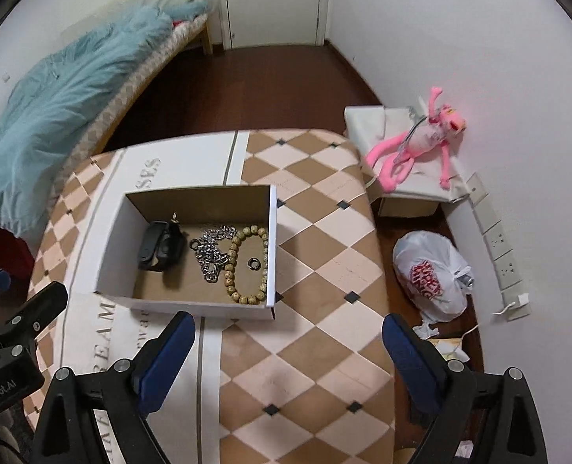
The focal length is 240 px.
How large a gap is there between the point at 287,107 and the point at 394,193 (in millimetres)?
817

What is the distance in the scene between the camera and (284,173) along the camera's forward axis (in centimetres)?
33.2

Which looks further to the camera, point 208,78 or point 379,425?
point 208,78

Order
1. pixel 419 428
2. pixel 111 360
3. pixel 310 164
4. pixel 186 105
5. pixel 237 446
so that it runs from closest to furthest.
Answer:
pixel 237 446, pixel 111 360, pixel 310 164, pixel 419 428, pixel 186 105

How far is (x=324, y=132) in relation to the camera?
1.248 ft

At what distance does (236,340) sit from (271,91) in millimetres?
1396

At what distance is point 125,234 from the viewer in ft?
0.769

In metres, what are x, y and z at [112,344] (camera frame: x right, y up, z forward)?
(-0.209, -0.130, 0.211)

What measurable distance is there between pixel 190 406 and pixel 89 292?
0.203 metres

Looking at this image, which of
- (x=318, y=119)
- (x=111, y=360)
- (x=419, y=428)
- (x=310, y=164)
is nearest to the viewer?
(x=111, y=360)

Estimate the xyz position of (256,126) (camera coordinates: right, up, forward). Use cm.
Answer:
(-14.2, 50.7, 107.8)

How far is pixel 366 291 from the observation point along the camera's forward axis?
0.250 m

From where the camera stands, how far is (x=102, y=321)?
0.223 meters

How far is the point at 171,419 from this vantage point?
0.577ft

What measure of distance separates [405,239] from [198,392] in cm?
70.1

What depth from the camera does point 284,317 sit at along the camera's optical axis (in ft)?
0.779

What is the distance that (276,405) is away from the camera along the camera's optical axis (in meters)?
0.192

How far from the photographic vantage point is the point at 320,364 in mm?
213

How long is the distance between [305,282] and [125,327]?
22.1 centimetres

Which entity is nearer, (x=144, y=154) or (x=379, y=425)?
(x=379, y=425)

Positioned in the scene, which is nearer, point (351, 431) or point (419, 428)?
point (351, 431)

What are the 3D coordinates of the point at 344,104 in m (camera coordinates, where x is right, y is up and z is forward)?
(0.328, 0.723, 1.204)

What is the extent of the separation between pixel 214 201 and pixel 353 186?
0.183 meters
